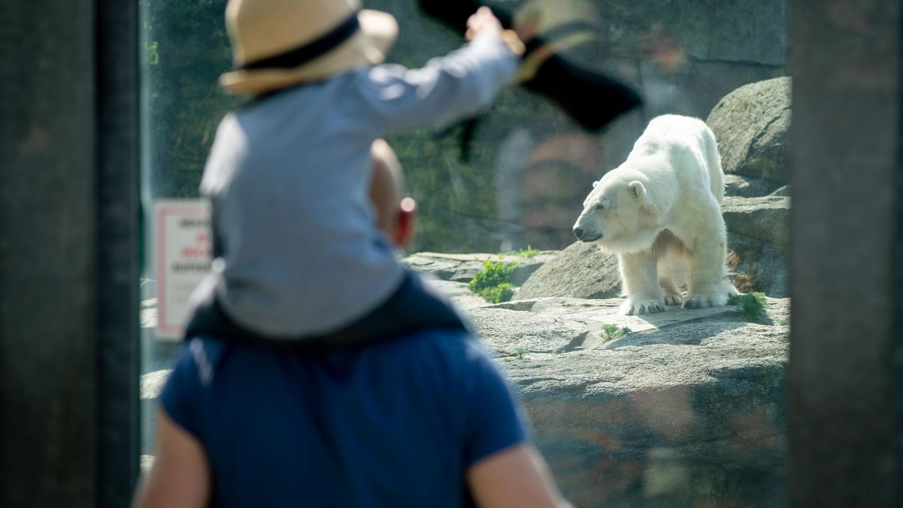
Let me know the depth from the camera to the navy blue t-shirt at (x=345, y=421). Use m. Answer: 1.843 m
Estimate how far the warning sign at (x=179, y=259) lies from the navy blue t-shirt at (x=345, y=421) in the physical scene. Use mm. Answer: 817 mm
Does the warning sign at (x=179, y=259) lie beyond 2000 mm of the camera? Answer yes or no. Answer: yes
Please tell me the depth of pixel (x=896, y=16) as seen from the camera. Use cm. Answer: 194.9 cm
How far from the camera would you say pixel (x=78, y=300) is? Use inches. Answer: 88.4 in
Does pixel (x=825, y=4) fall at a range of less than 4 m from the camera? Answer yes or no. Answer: yes
